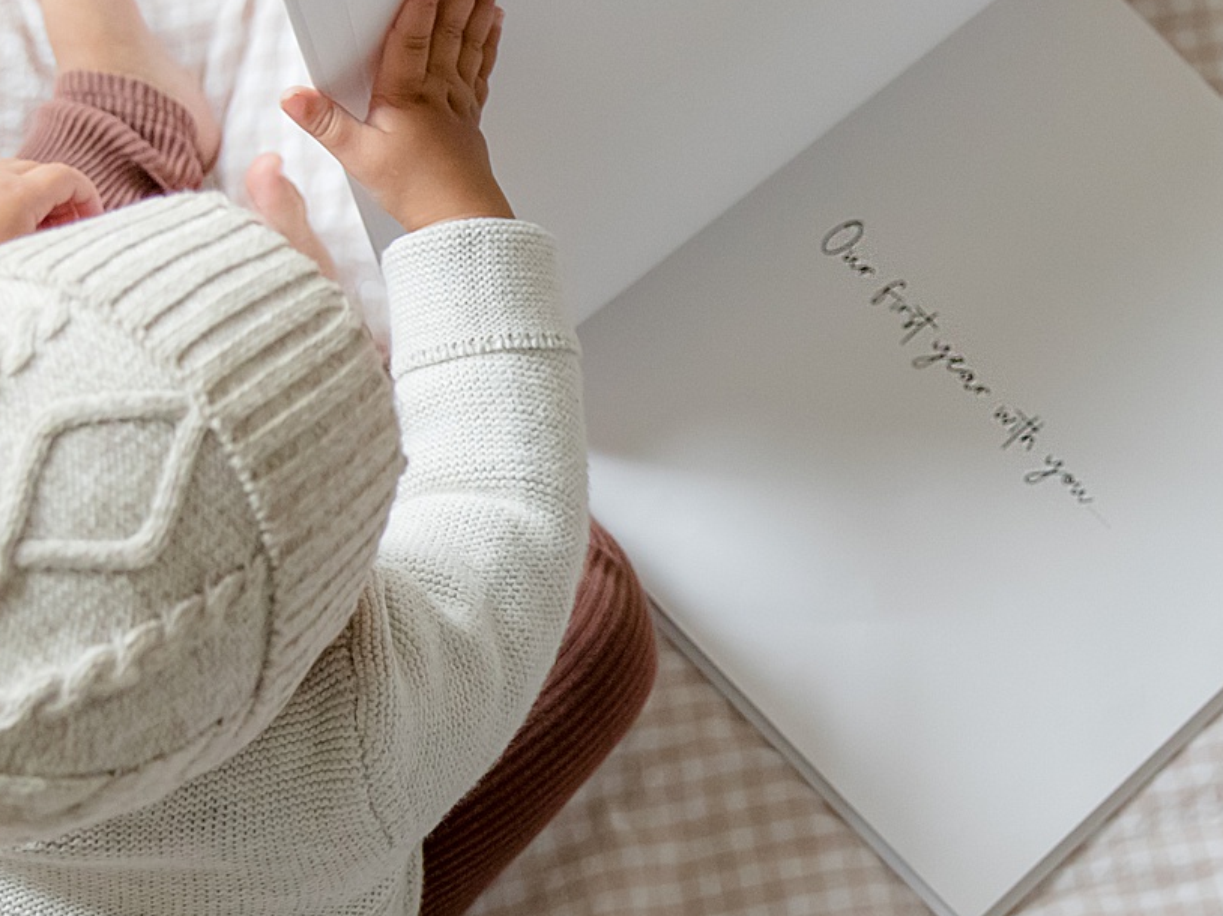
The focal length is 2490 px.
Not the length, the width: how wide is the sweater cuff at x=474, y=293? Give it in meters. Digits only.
0.050

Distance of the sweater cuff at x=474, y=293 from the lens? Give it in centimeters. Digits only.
75.1

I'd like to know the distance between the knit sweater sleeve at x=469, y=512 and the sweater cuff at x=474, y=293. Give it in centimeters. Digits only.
7.2

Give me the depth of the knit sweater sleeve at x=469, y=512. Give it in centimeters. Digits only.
72.1

